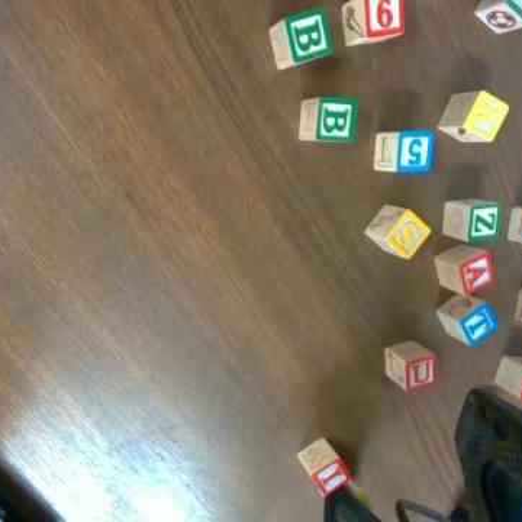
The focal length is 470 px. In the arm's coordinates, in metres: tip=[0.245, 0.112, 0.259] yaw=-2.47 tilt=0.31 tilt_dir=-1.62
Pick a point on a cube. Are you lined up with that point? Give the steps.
Cube: pixel (300, 35)
Going straight down, the gripper lands at: (122, 227)
Offset right in the picture ≈ 0.121 m
Offset up in the picture ≈ 0.133 m
Picture right, in the arm's axes = (cos(yaw), sin(yaw)) = (cos(-2.47), sin(-2.47)) = (-0.783, -0.622)
Picture up, in the arm's axes = (-sin(yaw), cos(yaw)) = (0.622, -0.783)
Move = offset right × picture right + offset up × picture up = 0.121 × (-0.783, -0.622) + 0.133 × (0.622, -0.783) = (-0.012, -0.179) m
New position = tip + move = (0.245, 0.112) + (-0.012, -0.179) = (0.233, -0.067) m
Length of the move = √((-0.012)² + (-0.179)²) = 0.179 m
Lined up (within 0.02 m)? 0.179 ≥ 0.02, so no
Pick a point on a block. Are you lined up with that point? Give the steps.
Block: pixel (396, 231)
Going straight down, the gripper lands at: (122, 227)
Offset right in the picture ≈ 0.212 m
Offset up in the picture ≈ -0.004 m
Picture right, in the arm's axes = (cos(yaw), sin(yaw)) = (cos(-2.47), sin(-2.47)) = (-0.783, -0.622)
Picture up, in the arm's axes = (-sin(yaw), cos(yaw)) = (0.622, -0.783)
Move = offset right × picture right + offset up × picture up = 0.212 × (-0.783, -0.622) + (-0.004) × (0.622, -0.783) = (-0.168, -0.129) m
New position = tip + move = (0.245, 0.112) + (-0.168, -0.129) = (0.077, -0.017) m
Length of the move = √((-0.168)² + (-0.129)²) = 0.212 m
Lined up (within 0.02 m)? 0.212 ≥ 0.02, so no
